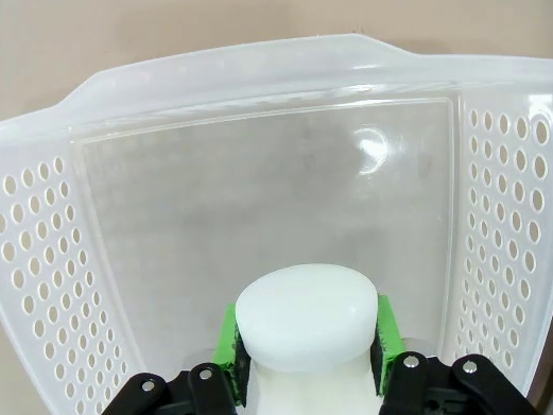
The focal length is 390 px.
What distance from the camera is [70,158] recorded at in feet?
0.559

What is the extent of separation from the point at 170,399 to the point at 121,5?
0.161 metres

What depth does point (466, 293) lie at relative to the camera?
0.579ft

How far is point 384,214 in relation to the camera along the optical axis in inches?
7.04

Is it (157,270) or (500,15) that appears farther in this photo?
(157,270)

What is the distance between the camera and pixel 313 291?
132mm

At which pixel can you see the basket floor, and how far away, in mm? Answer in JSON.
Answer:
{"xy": [271, 189], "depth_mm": 177}

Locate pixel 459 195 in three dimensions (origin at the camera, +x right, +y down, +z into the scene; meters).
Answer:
(0.088, -0.006, 0.173)

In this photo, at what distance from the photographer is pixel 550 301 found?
0.109m

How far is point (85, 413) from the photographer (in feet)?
0.512

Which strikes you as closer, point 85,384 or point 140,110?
point 140,110

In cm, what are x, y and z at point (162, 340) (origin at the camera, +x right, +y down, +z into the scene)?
(-6.6, 7.6, 20.6)

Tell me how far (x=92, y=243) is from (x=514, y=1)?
0.245 meters

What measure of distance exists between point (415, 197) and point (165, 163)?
11.9 centimetres

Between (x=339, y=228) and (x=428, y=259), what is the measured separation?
0.165 ft

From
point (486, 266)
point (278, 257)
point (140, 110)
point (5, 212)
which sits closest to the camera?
point (140, 110)

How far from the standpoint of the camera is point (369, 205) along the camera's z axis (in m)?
0.178

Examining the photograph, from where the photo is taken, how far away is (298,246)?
0.185 m
